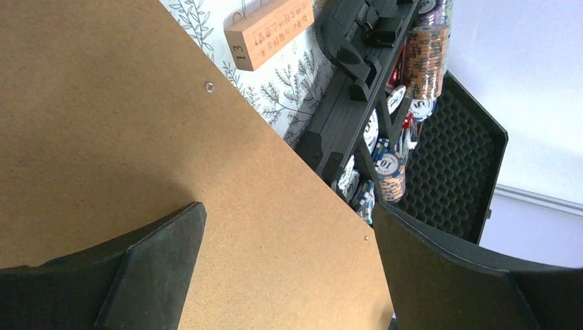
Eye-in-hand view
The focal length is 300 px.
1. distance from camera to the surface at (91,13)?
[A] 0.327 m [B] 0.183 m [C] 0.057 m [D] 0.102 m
[D] 0.102 m
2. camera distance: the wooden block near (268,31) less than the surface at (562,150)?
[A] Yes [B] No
[A] Yes
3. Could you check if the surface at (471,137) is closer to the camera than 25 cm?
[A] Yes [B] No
[B] No
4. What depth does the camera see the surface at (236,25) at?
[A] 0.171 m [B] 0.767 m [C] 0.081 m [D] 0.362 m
[A] 0.171 m
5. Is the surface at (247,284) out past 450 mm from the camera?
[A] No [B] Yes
[A] No
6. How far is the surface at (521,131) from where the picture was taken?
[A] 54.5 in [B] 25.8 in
[B] 25.8 in
